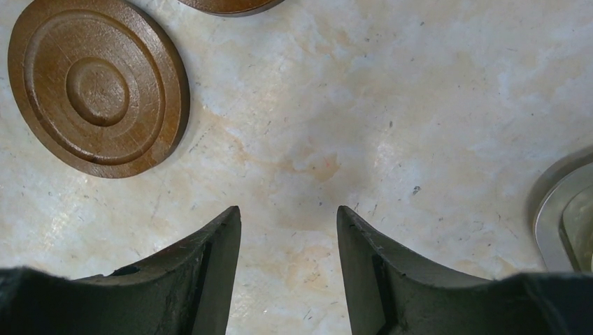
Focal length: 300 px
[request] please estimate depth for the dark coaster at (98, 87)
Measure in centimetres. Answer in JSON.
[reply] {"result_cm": 18.3}
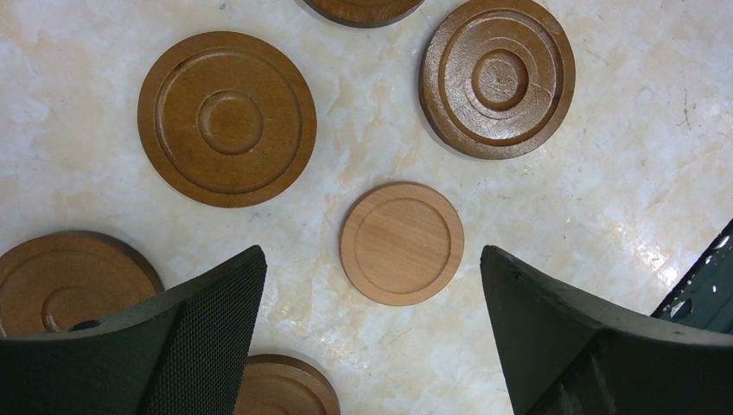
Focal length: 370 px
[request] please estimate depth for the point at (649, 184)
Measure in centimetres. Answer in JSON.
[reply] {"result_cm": 28.9}
